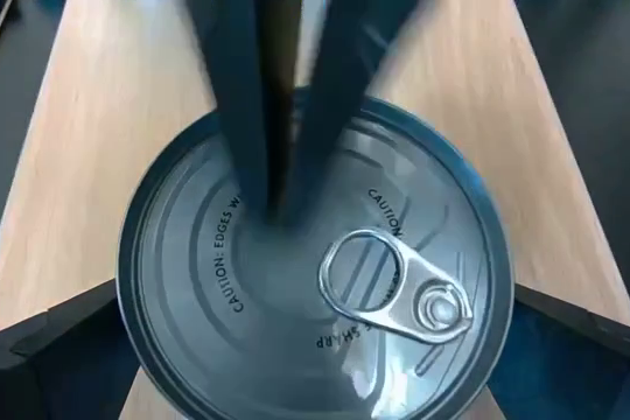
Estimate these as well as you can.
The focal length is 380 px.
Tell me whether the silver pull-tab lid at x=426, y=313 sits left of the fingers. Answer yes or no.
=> no
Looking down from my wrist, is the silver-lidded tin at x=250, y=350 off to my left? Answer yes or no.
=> yes
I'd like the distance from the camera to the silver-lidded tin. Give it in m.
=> 0.079 meters
